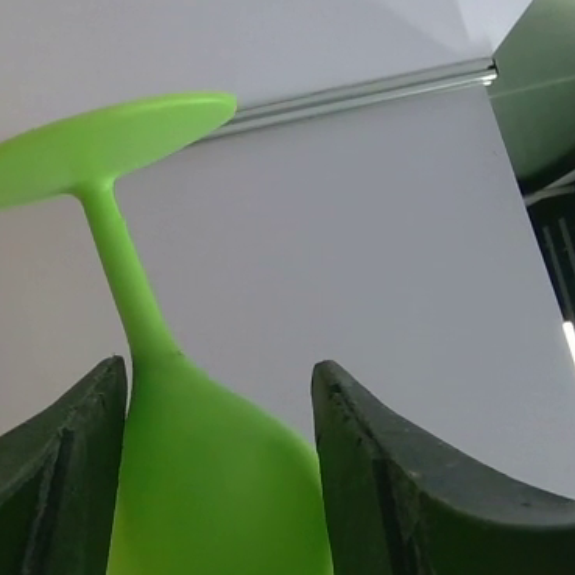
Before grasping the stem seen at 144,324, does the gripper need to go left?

Yes.

